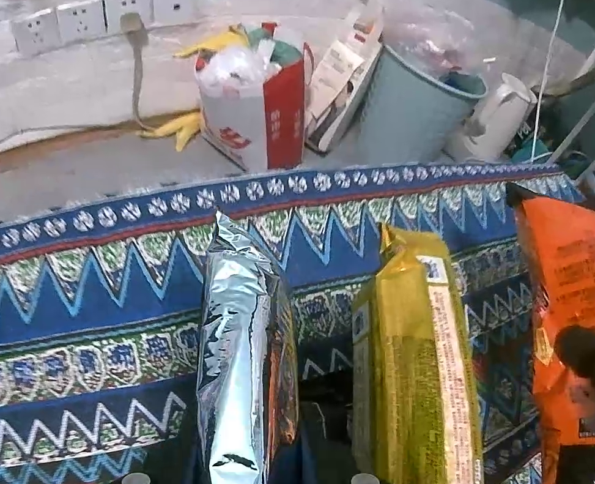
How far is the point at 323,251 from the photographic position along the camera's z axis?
0.224m

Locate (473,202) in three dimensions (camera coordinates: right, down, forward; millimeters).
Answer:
(140, -36, 275)

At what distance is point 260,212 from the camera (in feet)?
0.714

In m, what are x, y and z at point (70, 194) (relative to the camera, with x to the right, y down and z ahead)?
(-0.441, -0.112, 0.644)

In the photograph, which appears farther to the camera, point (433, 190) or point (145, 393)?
point (433, 190)

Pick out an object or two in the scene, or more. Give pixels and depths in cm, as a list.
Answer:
- silver foil snack pack (243, 415): 8.5 cm
- yellow snack pack (414, 372): 15.3 cm
- patterned tablecloth (36, 354): 14.7 cm
- white kettle (501, 115): 87.5 cm
- pale blue bin (414, 109): 69.8 cm
- red-and-white bag (255, 103): 55.8 cm

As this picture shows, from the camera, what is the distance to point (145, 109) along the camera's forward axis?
737 mm

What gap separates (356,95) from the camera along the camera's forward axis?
73.1 cm

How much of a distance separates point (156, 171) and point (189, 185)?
562 millimetres

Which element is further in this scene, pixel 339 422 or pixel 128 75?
pixel 128 75

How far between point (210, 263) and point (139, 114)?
2.457ft

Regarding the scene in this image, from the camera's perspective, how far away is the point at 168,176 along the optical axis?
714 mm

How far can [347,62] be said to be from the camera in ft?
2.289

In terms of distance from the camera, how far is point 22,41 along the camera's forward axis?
476mm

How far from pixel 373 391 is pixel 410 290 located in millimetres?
54

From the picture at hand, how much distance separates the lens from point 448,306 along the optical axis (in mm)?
193

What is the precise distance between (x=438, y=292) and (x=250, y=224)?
112mm

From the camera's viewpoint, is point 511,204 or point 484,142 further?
point 484,142
